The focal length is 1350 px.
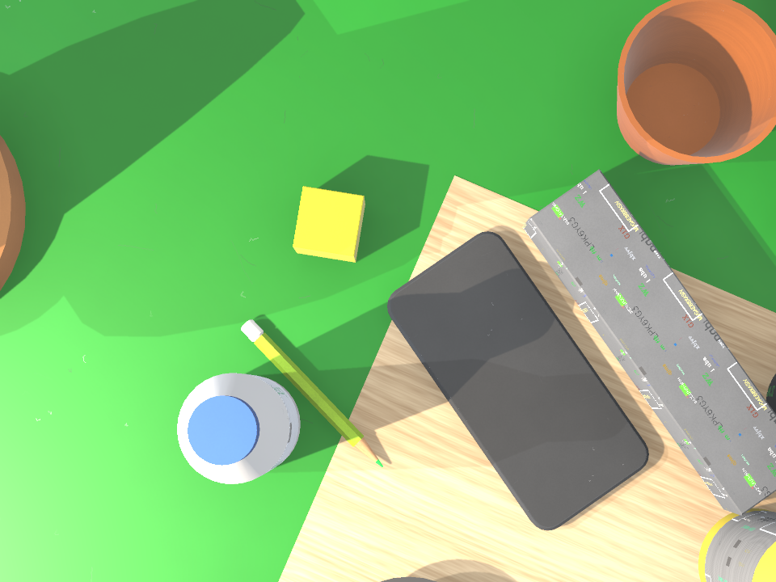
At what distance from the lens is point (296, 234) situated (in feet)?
2.234

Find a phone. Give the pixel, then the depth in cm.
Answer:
[517, 381], 69.7 cm

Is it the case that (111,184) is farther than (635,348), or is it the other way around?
(111,184)

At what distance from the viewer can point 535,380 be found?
27.46 inches

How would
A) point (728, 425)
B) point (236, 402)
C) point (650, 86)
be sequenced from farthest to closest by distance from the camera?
point (650, 86) → point (728, 425) → point (236, 402)

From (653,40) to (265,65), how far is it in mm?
203

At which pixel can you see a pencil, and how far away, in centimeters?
[308,389], 69.8 centimeters

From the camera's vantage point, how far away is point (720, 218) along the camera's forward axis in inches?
28.05

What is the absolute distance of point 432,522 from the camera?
700 millimetres

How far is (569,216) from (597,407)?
102 millimetres

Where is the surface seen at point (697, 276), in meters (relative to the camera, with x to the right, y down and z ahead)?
(0.163, -0.007, 0.710)

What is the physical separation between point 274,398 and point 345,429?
3.45 inches

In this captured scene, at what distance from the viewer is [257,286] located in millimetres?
710

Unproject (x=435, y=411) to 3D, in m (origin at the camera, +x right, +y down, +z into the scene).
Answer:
(0.025, 0.063, 0.705)

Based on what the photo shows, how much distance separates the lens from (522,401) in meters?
0.697

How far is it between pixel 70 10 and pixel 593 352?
33.3cm

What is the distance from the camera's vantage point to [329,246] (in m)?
0.680

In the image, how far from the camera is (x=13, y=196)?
68.8 cm

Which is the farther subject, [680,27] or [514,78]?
[514,78]
